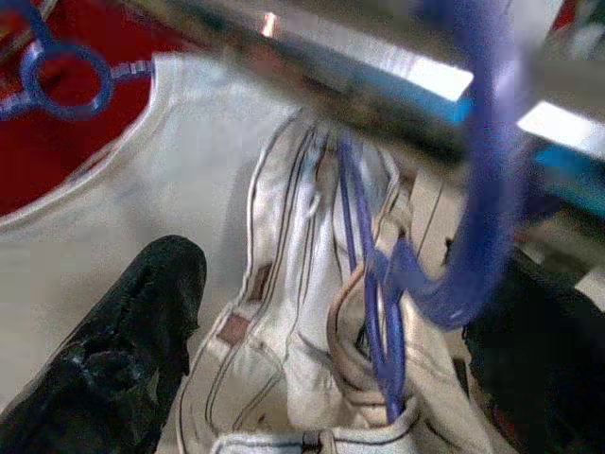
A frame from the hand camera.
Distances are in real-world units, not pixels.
Length of the straight line joining the spot at x=154, y=143 and the spot at x=160, y=280? -> 0.201 meters
Length of the straight line joining the spot at x=524, y=110 and the spot at x=153, y=120? -> 0.228 meters
Length of the straight line joining the spot at x=165, y=118 and the spot at x=34, y=214? -> 0.098 meters
What's the range from the camera to the spot at x=154, y=143? -> 0.254 meters
What's the camera's distance to the spot at x=160, y=280? -> 0.077 meters
Between the spot at x=34, y=214 and the spot at x=524, y=110, which is further from where the shot was taken? -> the spot at x=34, y=214
Is it the spot at x=518, y=356 or the spot at x=165, y=118 that's closer to the camera? -> the spot at x=518, y=356
